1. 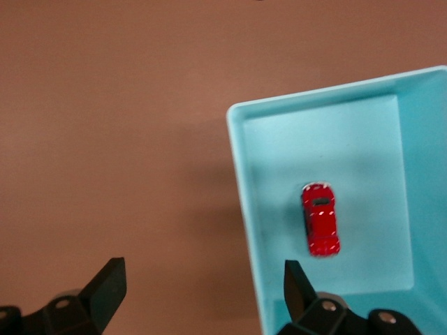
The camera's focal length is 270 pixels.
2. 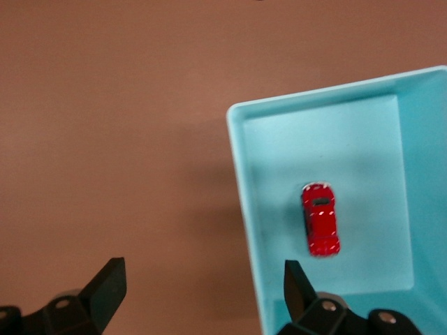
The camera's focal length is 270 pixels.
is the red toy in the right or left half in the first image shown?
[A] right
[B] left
A

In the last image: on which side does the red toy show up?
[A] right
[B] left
A

